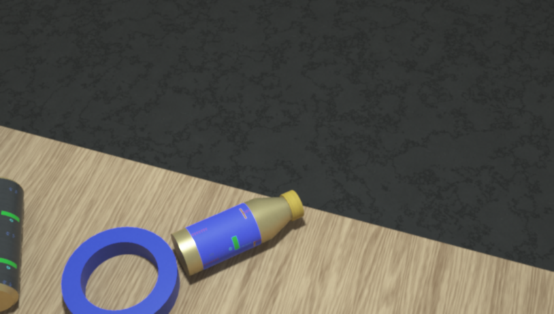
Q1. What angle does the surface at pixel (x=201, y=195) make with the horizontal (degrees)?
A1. 0

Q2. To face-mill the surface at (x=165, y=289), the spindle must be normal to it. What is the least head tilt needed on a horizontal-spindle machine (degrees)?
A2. 90

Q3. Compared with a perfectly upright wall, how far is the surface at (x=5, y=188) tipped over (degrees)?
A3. 54

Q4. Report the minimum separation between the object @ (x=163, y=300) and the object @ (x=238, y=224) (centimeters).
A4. 0.5

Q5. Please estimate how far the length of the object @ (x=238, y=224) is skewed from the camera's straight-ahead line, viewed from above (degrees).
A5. 63

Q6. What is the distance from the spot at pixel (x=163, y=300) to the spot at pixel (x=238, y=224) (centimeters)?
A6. 10.3

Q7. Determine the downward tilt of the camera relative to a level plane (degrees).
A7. 51

